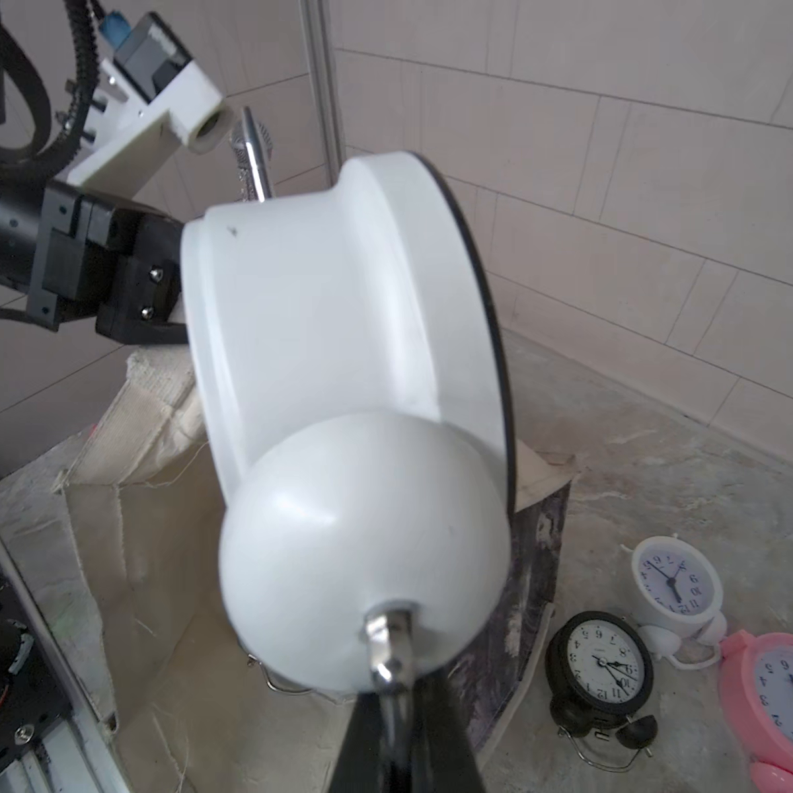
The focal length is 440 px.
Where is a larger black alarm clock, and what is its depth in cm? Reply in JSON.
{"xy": [596, 653], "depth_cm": 41.5}
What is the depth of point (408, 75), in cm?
64.1
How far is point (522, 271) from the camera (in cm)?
69.0
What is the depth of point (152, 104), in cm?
22.5
